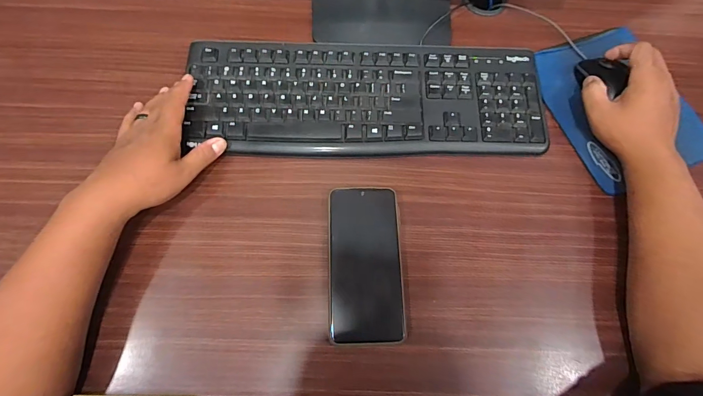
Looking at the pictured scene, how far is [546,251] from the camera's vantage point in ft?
1.347

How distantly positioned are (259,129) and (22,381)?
0.308 metres

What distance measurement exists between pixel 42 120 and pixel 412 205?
461 mm

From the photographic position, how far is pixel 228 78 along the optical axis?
0.440 metres

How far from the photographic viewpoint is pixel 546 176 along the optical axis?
0.434 metres

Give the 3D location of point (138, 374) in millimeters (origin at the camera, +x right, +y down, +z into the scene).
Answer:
(-207, 172, 353)

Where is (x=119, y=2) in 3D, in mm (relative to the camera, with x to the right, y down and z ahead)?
(-310, -260, 483)

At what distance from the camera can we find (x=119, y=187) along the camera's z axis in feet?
1.115

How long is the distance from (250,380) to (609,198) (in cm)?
45.0

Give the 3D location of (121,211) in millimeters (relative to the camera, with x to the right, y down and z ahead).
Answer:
(-217, 13, 341)

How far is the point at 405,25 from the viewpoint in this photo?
0.488 metres

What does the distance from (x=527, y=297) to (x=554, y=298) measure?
30mm

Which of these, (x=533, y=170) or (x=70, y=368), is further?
(x=533, y=170)

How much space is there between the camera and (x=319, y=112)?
432mm

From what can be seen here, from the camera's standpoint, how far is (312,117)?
430 millimetres

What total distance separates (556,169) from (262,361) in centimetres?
39.8

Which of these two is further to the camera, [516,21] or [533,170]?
[516,21]

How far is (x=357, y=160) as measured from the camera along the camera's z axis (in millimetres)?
426

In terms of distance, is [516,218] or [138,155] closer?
[138,155]

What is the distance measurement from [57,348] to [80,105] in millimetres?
294

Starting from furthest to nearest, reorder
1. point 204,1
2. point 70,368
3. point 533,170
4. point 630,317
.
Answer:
point 204,1 → point 533,170 → point 630,317 → point 70,368

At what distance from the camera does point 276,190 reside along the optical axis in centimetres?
41.7

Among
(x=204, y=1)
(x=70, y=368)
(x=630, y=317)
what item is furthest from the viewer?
(x=204, y=1)
